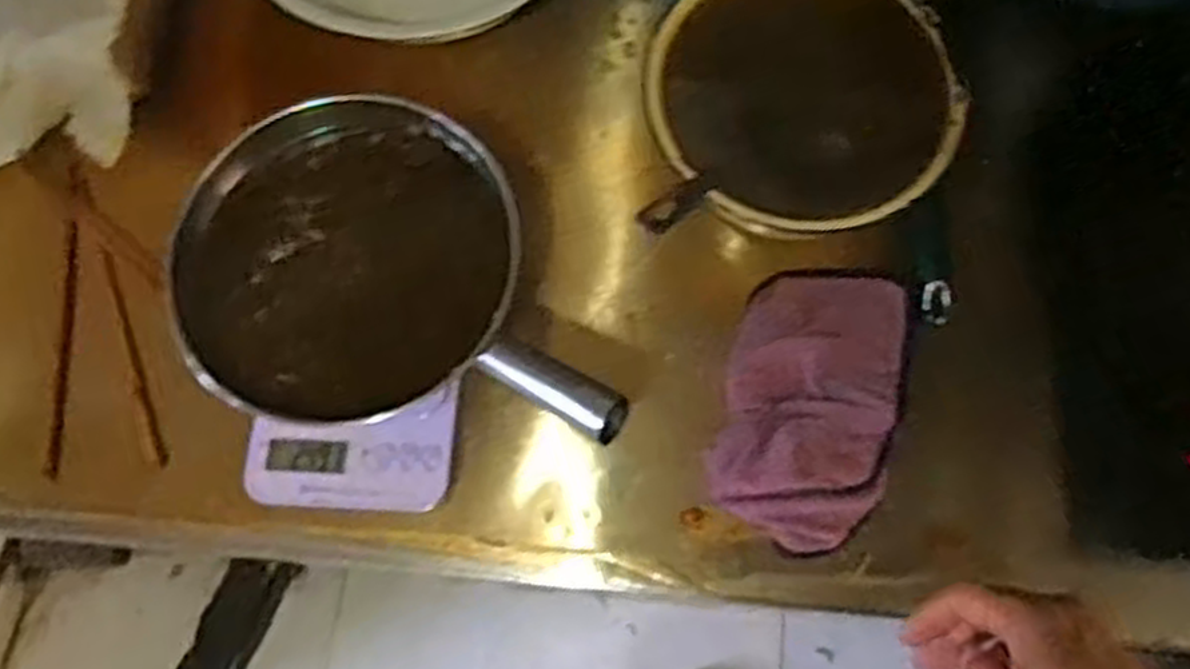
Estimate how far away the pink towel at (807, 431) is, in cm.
66.5
